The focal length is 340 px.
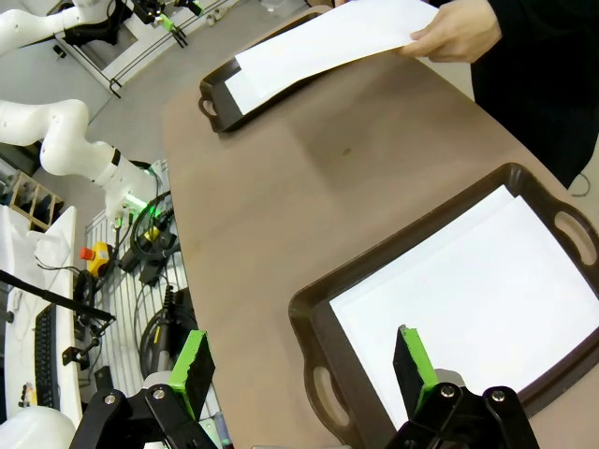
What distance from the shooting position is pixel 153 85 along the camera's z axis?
12.016 ft

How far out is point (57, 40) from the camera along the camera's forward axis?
3.279 m

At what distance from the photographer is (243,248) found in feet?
1.817

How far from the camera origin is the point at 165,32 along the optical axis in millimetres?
3956

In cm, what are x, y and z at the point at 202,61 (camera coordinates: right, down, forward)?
(-110.1, -195.5, 333.6)

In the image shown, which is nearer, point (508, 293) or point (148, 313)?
point (508, 293)

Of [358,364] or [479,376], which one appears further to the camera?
[358,364]

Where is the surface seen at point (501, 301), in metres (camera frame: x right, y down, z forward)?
(0.243, 0.080, 0.355)

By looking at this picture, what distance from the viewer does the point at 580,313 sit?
300 mm

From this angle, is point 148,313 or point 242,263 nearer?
point 242,263

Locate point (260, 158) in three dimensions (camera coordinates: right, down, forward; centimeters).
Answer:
(-7.7, -14.8, 63.8)

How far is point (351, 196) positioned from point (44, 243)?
1.111 meters

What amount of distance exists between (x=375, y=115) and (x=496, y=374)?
0.457 metres

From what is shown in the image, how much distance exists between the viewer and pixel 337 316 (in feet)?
1.430

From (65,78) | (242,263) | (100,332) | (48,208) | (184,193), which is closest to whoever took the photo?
(242,263)

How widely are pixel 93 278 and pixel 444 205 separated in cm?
96.3

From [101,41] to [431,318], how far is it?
533.4cm

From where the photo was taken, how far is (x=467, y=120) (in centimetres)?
48.4

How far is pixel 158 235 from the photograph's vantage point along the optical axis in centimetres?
86.7

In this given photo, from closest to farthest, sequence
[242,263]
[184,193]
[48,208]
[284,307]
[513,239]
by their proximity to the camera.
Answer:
[513,239]
[284,307]
[242,263]
[184,193]
[48,208]

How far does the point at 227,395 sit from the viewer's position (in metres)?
0.448

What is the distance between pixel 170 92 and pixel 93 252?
9.905 feet

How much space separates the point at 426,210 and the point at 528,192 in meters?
0.152
